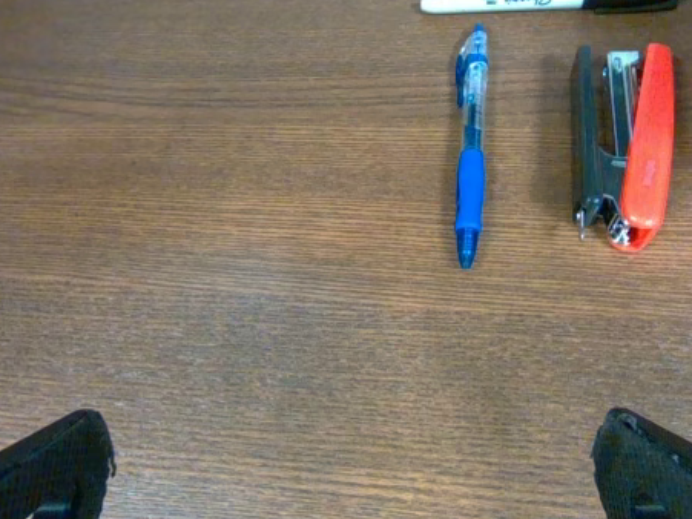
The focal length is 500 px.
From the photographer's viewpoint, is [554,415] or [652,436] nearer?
[652,436]

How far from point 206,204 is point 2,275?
10.3 centimetres

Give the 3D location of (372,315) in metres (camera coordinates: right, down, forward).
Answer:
(0.011, 0.023, 0.203)

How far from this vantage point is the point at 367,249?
218 mm

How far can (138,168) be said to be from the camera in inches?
10.22

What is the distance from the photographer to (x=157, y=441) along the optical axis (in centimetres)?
19.3

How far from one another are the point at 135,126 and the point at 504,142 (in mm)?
195

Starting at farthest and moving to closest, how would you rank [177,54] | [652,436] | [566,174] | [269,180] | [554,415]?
[177,54]
[269,180]
[566,174]
[554,415]
[652,436]

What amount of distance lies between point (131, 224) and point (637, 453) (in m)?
0.228

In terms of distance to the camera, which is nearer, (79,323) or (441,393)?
(441,393)

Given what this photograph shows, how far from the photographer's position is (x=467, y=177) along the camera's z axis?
21.4 centimetres

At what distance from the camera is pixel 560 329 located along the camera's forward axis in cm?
18.9

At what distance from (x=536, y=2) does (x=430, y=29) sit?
0.058 m

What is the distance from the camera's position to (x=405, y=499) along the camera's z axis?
0.171 m

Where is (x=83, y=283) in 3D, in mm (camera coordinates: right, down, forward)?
(-121, 11, 231)

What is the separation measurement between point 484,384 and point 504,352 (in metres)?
0.015

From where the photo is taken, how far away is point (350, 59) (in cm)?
27.4

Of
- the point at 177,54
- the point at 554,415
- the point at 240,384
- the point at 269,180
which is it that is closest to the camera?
the point at 554,415

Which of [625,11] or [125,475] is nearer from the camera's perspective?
[125,475]

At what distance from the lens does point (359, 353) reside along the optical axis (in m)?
0.197

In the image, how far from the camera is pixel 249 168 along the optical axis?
0.816 ft

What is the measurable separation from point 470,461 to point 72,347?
17.0 cm

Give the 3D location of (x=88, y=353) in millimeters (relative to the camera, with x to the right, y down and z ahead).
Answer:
(-110, 40, 214)
